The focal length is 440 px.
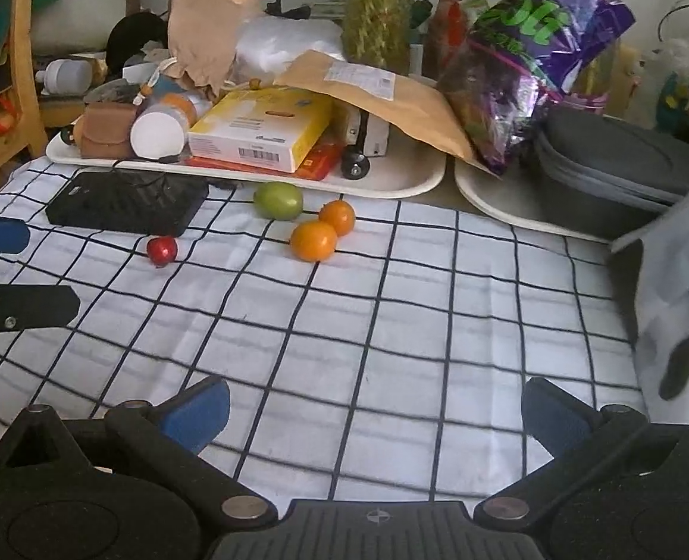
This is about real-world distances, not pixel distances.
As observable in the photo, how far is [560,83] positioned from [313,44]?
25.2 cm

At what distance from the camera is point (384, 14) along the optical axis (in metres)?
0.39

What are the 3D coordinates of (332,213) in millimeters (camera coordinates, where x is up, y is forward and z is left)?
(46, 311, 8)

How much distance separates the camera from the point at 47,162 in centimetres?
39.9

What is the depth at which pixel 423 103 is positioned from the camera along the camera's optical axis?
360 mm

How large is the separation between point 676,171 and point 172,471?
1.225 feet

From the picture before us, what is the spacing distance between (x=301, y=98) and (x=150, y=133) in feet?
0.49

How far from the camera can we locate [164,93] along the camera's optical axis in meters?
0.38

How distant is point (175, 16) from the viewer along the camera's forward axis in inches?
13.84

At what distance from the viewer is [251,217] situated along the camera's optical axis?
340mm

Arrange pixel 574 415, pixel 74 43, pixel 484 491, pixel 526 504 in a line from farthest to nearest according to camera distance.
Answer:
pixel 74 43 > pixel 484 491 > pixel 574 415 > pixel 526 504

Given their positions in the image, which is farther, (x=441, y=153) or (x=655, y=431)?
(x=441, y=153)

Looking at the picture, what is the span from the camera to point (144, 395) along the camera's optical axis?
22.8 centimetres

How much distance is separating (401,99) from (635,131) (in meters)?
0.22

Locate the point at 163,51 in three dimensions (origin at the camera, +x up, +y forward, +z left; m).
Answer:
(0.352, 0.590, 0.289)

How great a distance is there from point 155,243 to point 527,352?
25.6 centimetres

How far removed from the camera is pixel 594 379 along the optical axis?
237 millimetres

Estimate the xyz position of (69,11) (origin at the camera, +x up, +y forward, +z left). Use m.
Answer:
(0.555, 0.677, 0.593)

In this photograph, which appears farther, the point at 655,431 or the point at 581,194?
the point at 581,194

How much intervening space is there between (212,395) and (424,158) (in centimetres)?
32.7

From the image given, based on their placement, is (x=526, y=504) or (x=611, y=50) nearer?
(x=526, y=504)

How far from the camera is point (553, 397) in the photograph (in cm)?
10.7

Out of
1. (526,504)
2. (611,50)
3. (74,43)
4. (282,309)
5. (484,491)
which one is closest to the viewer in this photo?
(526,504)
